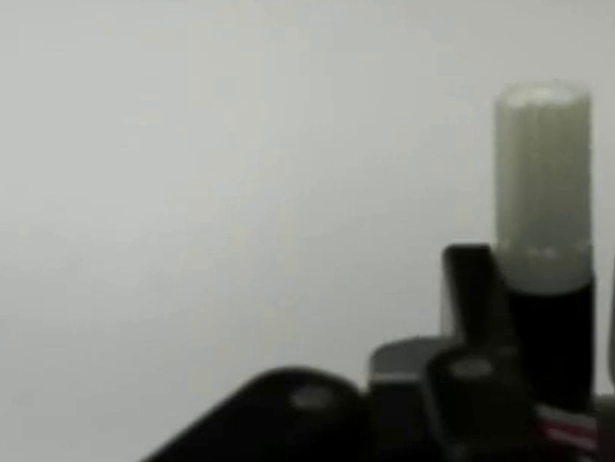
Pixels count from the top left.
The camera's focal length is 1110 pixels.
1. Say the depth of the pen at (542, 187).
That's 16.5 centimeters.
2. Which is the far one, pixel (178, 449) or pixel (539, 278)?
Pixel (539, 278), I'd say.
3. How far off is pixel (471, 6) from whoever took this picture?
Its depth is about 50.8 centimeters.
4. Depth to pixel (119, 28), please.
It's 44.6 centimeters away.
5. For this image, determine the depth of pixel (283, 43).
Approximately 46.2 centimeters.
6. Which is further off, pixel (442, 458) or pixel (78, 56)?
That would be pixel (78, 56).
